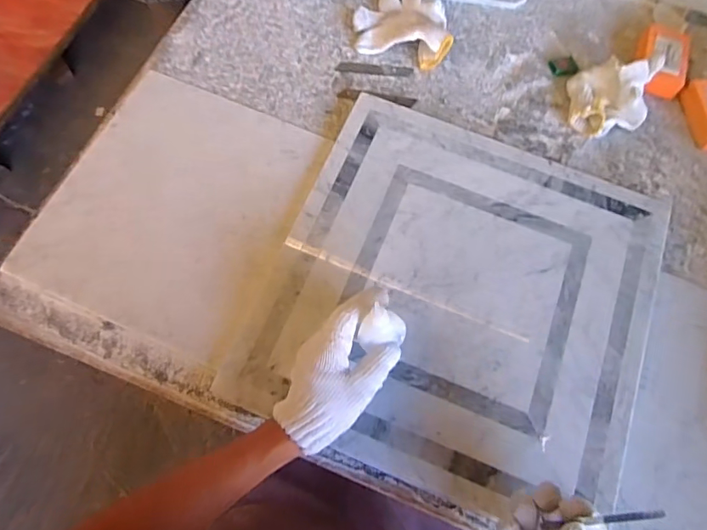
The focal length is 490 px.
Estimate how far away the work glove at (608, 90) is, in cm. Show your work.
Edges: (569, 125), (664, 54)
Physical size ≈ 15.1 cm
Apparent size = sqrt((664 - 569)^2 + (125 - 54)^2) = 119 px
Depth = focal length * physical size / apparent size = 490 * 15.1 / 119 = 62.2 cm
